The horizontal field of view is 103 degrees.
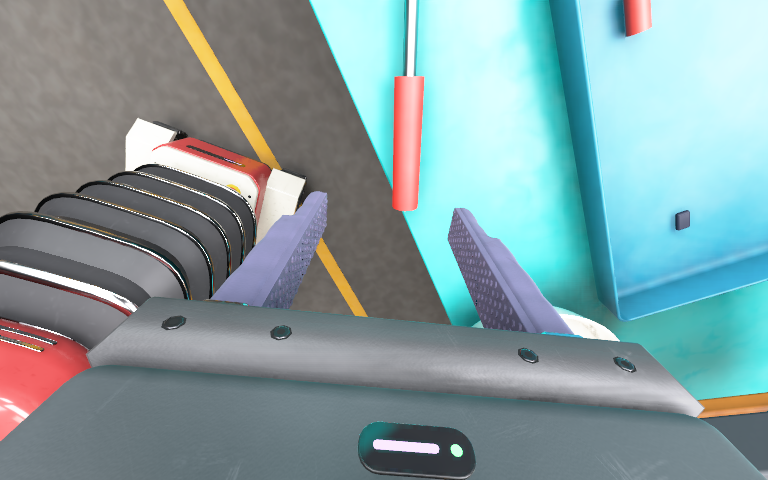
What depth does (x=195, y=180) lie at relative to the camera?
2.662ft

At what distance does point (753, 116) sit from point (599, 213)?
0.138 meters

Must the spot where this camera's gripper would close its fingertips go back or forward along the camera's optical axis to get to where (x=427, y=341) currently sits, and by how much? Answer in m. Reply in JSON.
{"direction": "back", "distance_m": 0.134}

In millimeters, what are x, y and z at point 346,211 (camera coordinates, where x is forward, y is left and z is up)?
(1134, 138, 105)

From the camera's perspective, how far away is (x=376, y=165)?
3.476 ft

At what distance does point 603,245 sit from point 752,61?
0.535 ft

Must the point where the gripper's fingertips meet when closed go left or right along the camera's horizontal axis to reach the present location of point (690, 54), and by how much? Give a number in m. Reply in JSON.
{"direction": "right", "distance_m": 0.220}

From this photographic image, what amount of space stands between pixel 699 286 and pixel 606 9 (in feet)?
0.856

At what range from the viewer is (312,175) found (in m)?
1.075

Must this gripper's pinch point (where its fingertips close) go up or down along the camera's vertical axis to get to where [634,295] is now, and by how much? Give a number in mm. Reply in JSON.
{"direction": "down", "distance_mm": 72}

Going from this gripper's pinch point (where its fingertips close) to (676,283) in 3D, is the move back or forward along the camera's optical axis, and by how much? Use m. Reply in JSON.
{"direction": "forward", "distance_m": 0.095}

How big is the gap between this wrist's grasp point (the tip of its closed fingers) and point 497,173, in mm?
118

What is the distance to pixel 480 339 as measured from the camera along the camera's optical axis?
3.01 inches

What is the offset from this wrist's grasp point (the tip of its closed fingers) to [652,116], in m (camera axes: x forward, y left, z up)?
(0.035, -0.208, 0.082)

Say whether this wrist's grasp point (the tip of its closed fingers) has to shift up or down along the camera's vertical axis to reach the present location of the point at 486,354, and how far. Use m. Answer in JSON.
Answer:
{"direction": "down", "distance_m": 0.043}

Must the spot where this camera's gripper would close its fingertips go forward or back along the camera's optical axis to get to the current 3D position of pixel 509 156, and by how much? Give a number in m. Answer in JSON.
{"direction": "forward", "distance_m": 0.052}

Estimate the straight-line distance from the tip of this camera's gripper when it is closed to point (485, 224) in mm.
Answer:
121

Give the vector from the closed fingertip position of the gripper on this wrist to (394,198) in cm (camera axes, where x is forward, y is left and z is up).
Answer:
(5.1, -0.5, 1.9)

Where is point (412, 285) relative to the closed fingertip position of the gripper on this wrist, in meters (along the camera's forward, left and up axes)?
(1.069, -0.115, -0.205)

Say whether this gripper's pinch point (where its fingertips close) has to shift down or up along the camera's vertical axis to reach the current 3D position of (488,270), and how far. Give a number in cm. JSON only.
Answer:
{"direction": "down", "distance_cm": 2.9}
